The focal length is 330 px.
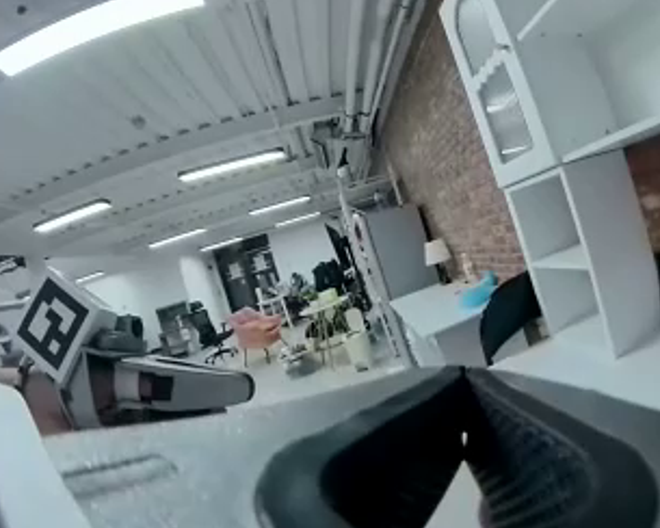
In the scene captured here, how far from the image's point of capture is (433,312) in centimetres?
186.6

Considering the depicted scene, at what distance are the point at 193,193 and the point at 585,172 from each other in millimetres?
5188

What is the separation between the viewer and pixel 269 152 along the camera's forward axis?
12.991ft

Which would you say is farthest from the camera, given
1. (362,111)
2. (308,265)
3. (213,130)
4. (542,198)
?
(308,265)

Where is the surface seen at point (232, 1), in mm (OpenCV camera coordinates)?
(-671, -1420, 1605)

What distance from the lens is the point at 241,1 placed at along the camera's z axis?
1.641m

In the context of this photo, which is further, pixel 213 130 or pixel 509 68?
pixel 213 130

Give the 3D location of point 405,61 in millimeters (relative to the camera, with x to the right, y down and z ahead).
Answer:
(502, -1598, 2263)

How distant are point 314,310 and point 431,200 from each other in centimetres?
219.6

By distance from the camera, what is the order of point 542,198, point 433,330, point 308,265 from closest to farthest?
point 542,198
point 433,330
point 308,265

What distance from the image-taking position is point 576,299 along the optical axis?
33.18 inches

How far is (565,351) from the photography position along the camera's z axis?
0.743 metres

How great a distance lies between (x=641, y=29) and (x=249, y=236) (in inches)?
208.57

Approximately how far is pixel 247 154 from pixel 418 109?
104.18 inches

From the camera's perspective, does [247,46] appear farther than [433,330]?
Yes

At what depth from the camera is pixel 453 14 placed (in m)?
0.795

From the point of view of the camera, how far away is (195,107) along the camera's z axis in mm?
3236

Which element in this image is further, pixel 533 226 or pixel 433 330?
pixel 433 330

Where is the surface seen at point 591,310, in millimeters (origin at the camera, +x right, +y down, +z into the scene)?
(824, 187, 839)

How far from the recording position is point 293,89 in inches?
129.81

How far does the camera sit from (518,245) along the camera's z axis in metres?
1.447

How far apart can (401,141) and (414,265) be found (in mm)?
1223

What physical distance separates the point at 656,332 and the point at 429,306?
1.518m
